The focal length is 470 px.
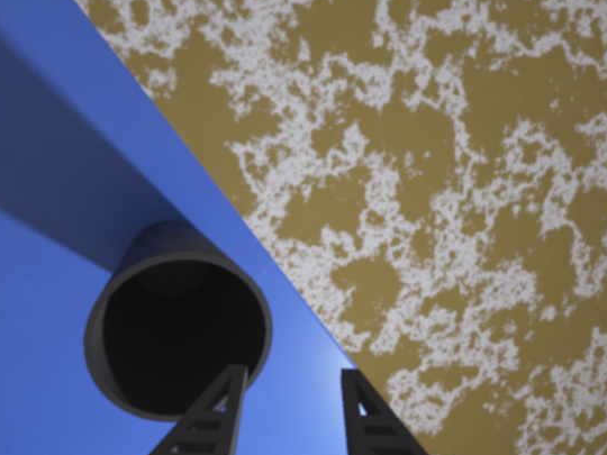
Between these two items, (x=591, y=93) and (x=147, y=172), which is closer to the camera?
(x=147, y=172)

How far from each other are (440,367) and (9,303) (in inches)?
53.09

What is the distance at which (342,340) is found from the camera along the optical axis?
4.221 ft

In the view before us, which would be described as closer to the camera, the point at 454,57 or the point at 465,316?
the point at 454,57

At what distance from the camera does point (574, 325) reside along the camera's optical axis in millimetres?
1551

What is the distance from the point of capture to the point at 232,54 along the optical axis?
103.6 centimetres

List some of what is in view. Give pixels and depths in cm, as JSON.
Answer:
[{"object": "cup", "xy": [174, 324], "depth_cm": 25.4}]

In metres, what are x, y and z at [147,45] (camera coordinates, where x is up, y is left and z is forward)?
(0.382, 0.327, 0.980)

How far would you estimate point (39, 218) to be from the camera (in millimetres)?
256

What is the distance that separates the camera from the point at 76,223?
0.262 meters

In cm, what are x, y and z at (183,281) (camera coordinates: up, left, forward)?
(-3.3, 7.4, 28.5)

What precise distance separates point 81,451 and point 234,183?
2.770ft

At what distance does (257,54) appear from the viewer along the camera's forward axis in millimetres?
1053

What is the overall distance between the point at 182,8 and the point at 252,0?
0.498 feet

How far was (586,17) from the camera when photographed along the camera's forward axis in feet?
4.269

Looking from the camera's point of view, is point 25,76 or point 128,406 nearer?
point 128,406

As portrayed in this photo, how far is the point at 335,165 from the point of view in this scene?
1.168 m

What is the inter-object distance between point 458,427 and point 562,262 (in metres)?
0.619
